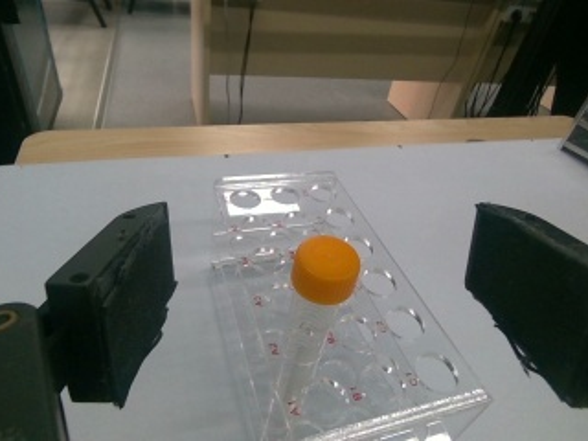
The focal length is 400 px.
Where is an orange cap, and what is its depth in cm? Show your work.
Location: (326, 265)
Endpoints: (313, 300), (337, 238)
Size in pixels = √((337 − 313)² + (300 − 238)²) = 66 px
Real size ≈ 2.2 cm
Distance from the camera = focal length × real size ÷ size in pixels = 400 × 2.2 ÷ 66 = 13.3 cm
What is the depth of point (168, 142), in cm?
43.8
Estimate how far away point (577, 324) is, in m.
0.07
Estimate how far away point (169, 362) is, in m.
0.22
